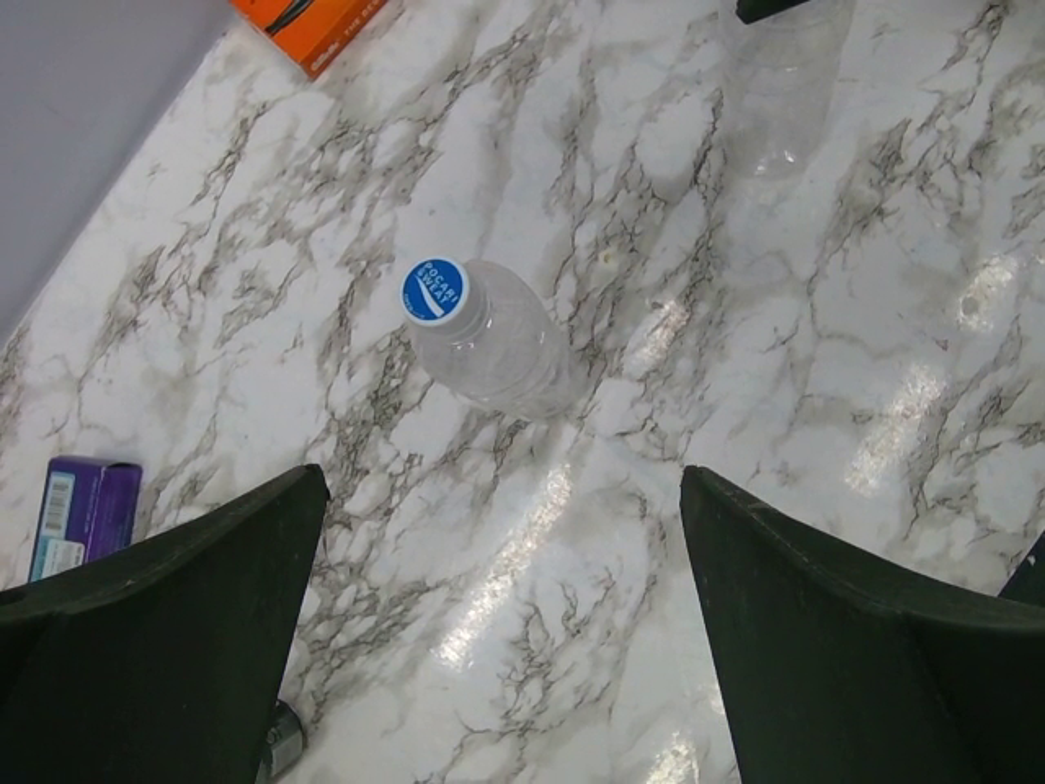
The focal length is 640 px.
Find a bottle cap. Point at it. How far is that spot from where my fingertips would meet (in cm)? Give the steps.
Where the fingertips would meet: pixel (499, 480), depth ~ 14.9 cm
Bottle cap: pixel (436, 286), depth ~ 24.4 cm
Forward = object depth - fingertip depth = 24.4 - 14.9 = 9.5 cm
Right of the fingertips ~ -2.8 cm
Down from the fingertips ~ -6.2 cm
Straight-line distance = sqrt(forward**2 + right**2 + down**2) = sqrt(9.5**2 + (-2.8)**2 + (-6.2)**2) = 11.7 cm
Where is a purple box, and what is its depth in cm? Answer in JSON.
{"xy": [88, 507], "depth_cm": 45.8}
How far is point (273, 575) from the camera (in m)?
0.120
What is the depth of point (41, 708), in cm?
6.4
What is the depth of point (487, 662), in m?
0.436
